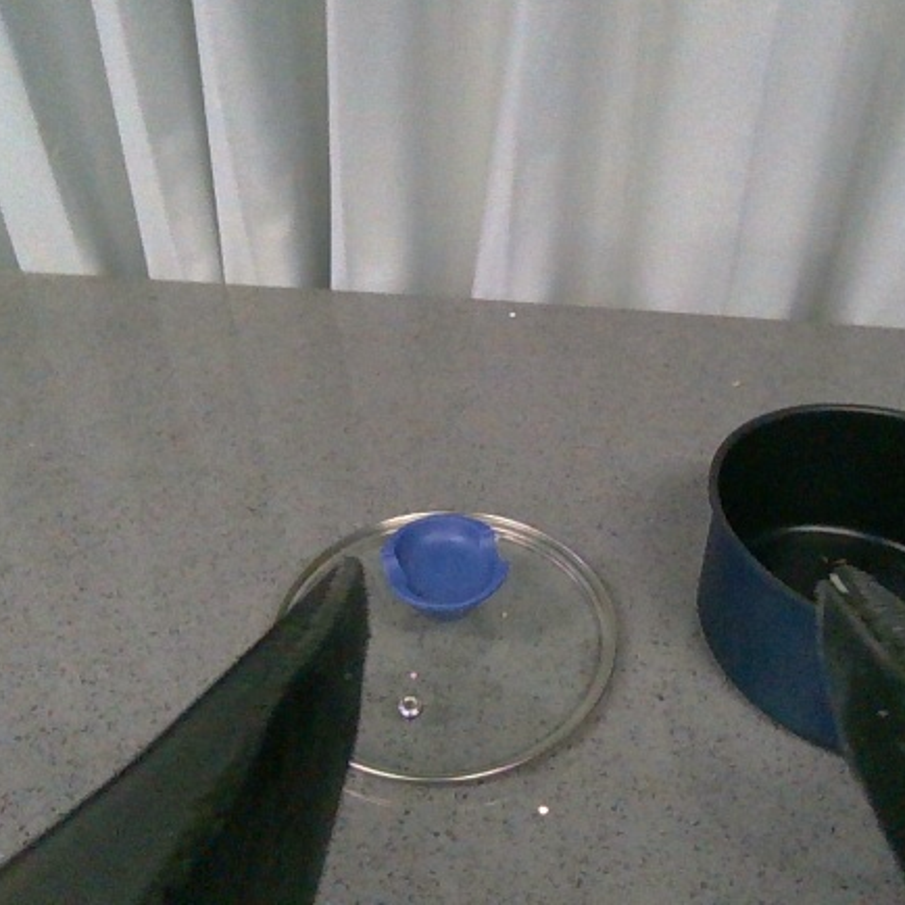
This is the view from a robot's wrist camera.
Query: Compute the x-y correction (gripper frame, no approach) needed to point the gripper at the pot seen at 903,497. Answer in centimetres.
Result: right 20.3 centimetres and down 19.2 centimetres
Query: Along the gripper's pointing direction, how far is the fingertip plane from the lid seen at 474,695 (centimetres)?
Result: 18.7 centimetres
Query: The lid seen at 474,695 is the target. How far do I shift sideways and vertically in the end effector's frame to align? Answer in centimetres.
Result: left 2.6 centimetres and down 23.0 centimetres
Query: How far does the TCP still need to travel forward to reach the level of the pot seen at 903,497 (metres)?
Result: 0.288 metres
